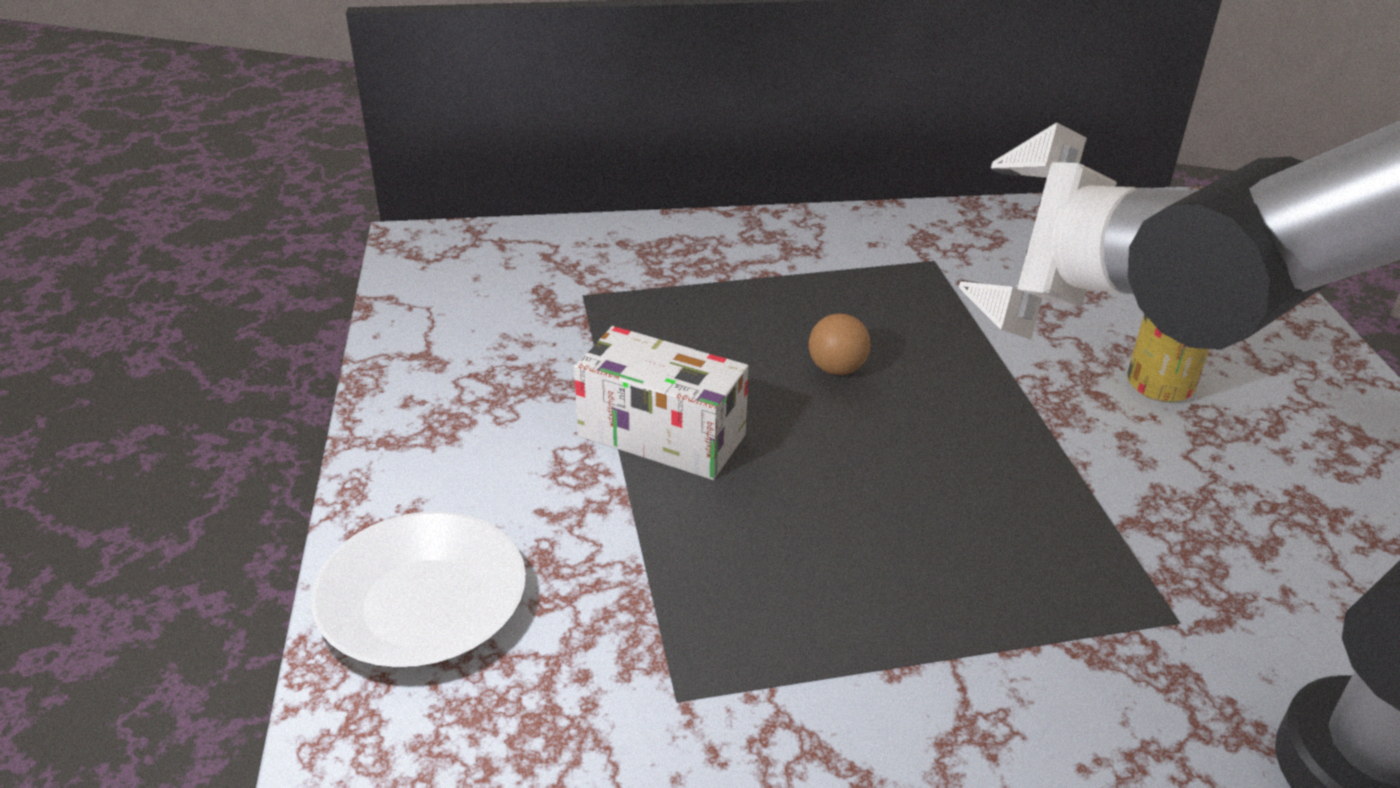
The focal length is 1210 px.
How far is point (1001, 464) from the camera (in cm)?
103.2
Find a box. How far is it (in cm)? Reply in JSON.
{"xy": [662, 401], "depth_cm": 98.5}
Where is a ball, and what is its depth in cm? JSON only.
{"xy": [839, 344], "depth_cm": 109.2}
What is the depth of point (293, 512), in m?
2.094
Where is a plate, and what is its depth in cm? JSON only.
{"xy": [418, 589], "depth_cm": 90.5}
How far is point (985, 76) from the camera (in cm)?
145.5
